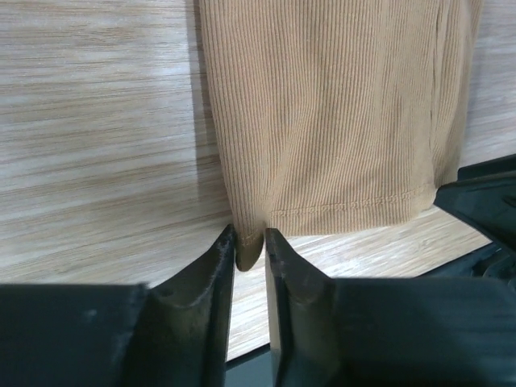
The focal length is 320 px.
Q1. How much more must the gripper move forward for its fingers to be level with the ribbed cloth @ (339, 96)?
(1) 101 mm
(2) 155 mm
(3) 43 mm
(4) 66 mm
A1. 3

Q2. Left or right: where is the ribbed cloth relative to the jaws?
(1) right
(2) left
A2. 1

